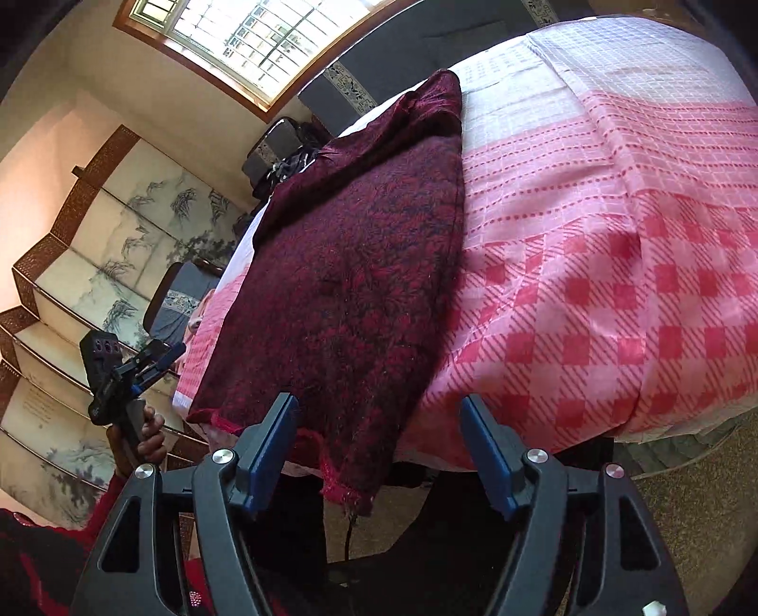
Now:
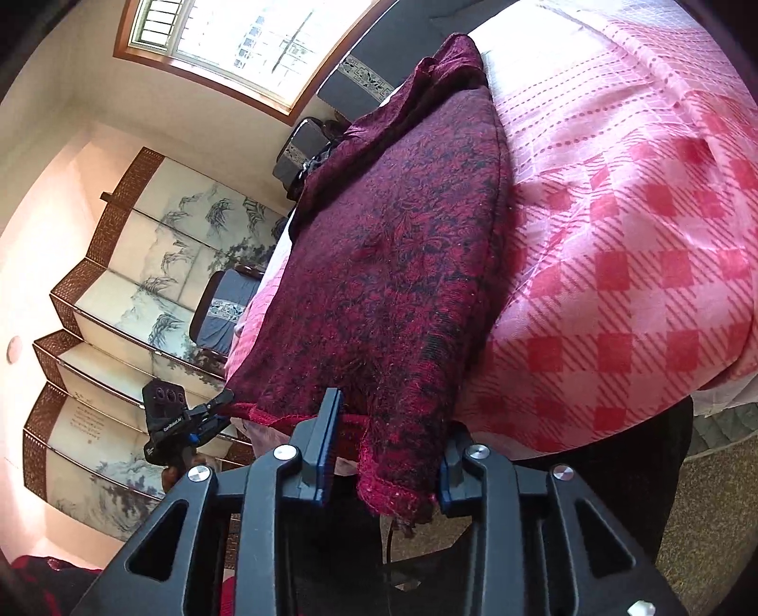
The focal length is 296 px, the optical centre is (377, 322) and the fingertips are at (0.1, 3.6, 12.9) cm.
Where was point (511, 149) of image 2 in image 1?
[467, 211]
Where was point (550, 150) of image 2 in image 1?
[499, 222]
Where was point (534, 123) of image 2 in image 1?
[492, 188]
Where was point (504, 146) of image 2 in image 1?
[460, 209]
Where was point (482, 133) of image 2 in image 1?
[443, 193]
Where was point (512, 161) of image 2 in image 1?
[465, 224]
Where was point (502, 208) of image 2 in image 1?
[447, 279]
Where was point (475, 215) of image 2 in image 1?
[423, 286]
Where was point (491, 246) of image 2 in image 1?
[432, 317]
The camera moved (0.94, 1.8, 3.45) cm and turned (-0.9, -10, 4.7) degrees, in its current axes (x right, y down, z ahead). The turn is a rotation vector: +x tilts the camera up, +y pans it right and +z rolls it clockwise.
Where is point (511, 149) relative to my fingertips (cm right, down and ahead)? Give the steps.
Match in image 1: (467, 211)
Lens distortion: too large to triangulate
Depth by eye ≈ 14.1 cm
Right of the camera ≈ 8.1 cm
Down from the camera ≈ -10.4 cm
Offset = (right, down, depth) − fingertips = (8.1, -10.4, 14.1) − (0.1, 3.6, 12.9) = (8.0, -14.0, 1.2) cm
Would closing now pinch that exact spot? no
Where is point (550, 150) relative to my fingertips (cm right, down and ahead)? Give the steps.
Match in image 1: (499, 222)
Lens distortion: too large to triangulate
Depth by eye ≈ 11.6 cm
Right of the camera ≈ 9.2 cm
Down from the camera ≈ -9.1 cm
Offset = (right, down, depth) − fingertips = (9.2, -9.1, 11.6) − (0.1, 3.6, 12.9) = (9.1, -12.7, -1.3) cm
Would closing now pinch that exact spot? no
